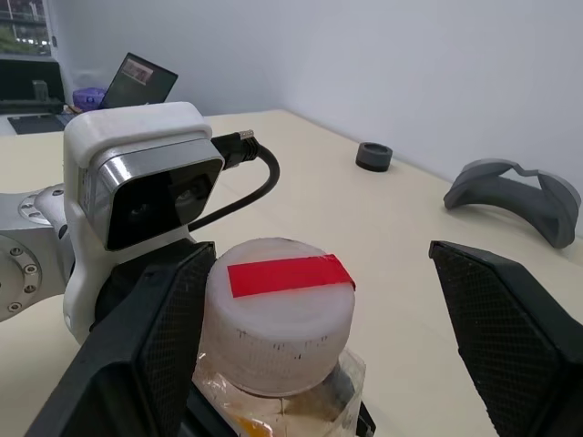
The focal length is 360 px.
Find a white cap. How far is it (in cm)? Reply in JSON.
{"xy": [274, 343], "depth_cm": 8.8}
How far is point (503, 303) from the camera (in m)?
0.071
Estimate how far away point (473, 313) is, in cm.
8.2
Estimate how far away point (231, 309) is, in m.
0.089
